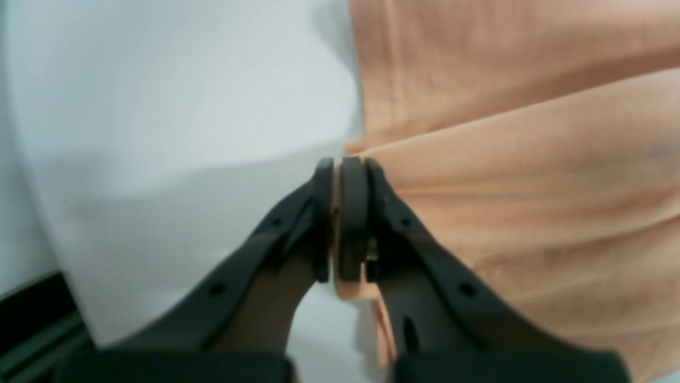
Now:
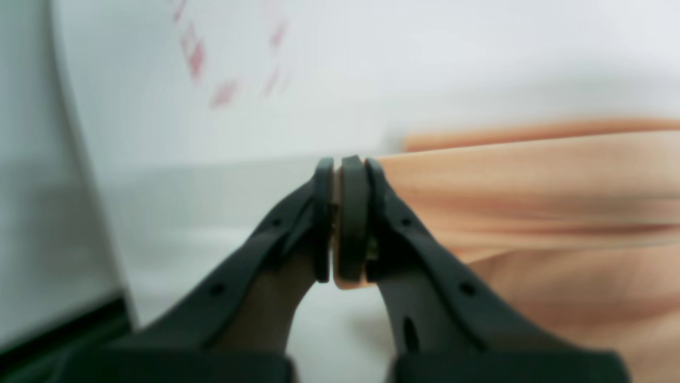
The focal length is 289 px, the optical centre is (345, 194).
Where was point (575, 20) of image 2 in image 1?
out of view
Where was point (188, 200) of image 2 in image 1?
[112, 149]
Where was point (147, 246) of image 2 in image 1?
[81, 207]
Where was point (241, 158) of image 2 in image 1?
[157, 89]
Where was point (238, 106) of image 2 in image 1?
[144, 25]
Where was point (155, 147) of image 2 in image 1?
[68, 91]
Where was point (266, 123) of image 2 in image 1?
[176, 41]
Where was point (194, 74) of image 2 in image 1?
out of view
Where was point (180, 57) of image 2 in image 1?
out of view
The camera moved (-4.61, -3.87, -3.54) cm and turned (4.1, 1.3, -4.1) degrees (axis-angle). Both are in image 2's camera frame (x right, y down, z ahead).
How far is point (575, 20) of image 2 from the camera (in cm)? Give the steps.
Same point in image 1: out of view, so can't triangulate
Depth ≈ 16.4 cm
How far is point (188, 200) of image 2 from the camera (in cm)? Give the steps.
Same point in image 1: (112, 149)
Lens distortion: small
Corrected for the turn = (112, 149) rotated by (-4.1, -1.3, 4.1) degrees = (107, 152)
Parallax in x = 107 - 188 = -81 px
Pixels from centre = 107 - 345 = -238 px
Depth = (focal length · move right - pixels from centre · move ahead) / parallax = (289 · (-4.61) - (-238) · (-3.54)) / (-81) = (-1332.29 - 842.52) / (-81) = -2174.81 / (-81) = 26.8 cm
